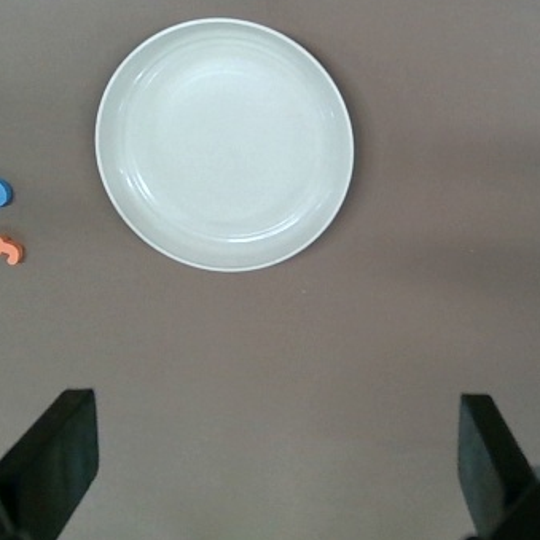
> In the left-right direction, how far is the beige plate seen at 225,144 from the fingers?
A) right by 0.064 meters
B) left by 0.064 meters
B
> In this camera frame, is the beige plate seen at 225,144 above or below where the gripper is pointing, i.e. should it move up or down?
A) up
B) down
A
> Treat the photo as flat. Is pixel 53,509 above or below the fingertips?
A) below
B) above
A
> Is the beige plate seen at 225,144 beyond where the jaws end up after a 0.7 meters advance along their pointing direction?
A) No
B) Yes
A
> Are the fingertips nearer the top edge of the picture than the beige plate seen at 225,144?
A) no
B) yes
A
